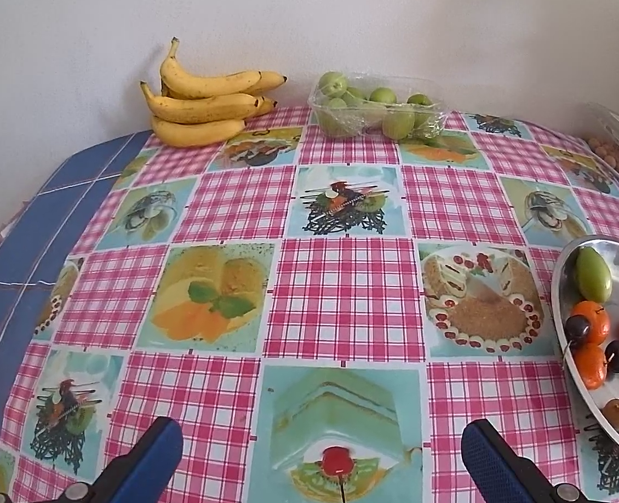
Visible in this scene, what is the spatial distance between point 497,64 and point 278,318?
1.717 ft

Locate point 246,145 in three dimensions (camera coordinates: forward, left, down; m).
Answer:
(0.461, 0.089, -0.154)

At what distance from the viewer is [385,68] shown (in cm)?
47.4

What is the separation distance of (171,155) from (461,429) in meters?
0.509

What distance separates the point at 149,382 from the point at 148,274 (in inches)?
4.70

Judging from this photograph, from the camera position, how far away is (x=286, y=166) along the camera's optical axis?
1.313 feet

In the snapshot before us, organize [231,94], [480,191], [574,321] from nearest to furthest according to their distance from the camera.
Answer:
[574,321] < [480,191] < [231,94]

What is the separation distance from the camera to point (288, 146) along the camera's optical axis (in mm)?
436

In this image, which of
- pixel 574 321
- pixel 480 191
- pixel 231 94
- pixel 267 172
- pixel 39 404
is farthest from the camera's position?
pixel 231 94

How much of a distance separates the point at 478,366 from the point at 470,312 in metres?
0.047

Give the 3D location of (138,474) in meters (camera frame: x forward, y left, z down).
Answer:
(0.066, 0.047, 0.056)

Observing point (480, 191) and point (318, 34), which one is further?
point (318, 34)

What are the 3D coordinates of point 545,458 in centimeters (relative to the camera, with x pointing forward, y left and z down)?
(15.6, -16.5, 13.3)

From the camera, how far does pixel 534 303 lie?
0.244 m

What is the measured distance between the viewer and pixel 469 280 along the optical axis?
0.871 feet

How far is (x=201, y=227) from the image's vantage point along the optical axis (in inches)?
13.70

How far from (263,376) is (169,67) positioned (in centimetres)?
47.5

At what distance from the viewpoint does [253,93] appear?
494mm

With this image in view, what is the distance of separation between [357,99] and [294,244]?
0.285m

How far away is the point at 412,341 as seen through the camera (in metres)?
0.235

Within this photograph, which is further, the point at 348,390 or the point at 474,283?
the point at 474,283

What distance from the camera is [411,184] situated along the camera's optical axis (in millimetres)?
359

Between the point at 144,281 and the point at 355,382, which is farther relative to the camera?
the point at 144,281
